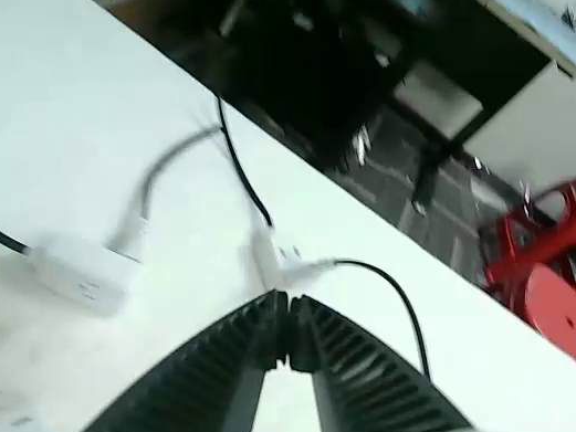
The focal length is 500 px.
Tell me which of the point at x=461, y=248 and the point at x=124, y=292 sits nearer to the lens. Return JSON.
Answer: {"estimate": "point at x=124, y=292"}
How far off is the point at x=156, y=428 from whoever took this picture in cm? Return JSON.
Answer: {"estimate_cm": 8.3}
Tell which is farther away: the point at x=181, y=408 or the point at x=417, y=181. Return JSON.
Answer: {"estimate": "point at x=417, y=181"}
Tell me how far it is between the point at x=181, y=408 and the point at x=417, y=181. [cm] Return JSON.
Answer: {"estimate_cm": 193.0}
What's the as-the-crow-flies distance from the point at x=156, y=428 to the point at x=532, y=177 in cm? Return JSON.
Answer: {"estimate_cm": 231.9}
